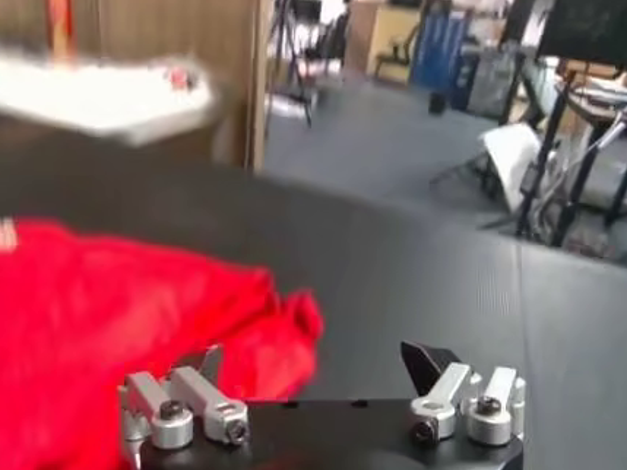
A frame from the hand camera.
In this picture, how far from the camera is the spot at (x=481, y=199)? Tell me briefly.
Roughly 313.4 centimetres from the viewpoint.
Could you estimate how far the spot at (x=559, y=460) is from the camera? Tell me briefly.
Looks like 27.1 centimetres.
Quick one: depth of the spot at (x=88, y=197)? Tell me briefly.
Somewhere near 49.1 centimetres.
